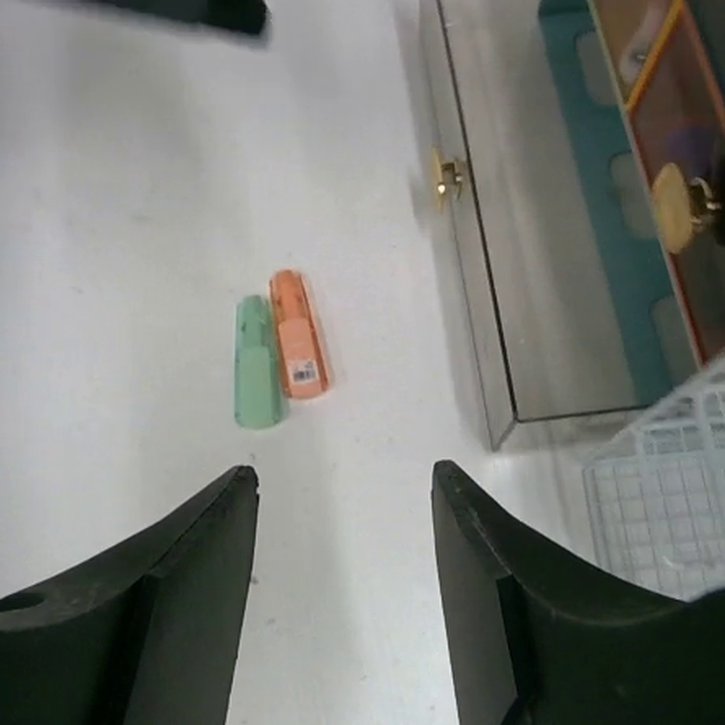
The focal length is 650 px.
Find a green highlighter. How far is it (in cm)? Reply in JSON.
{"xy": [259, 398], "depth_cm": 38.1}
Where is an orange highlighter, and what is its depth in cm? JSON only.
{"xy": [303, 367], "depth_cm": 38.1}
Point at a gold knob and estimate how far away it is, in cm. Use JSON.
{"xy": [448, 171], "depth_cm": 37.7}
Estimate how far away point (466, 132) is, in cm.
44.3
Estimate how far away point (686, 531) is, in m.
0.355
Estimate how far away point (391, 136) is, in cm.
44.5
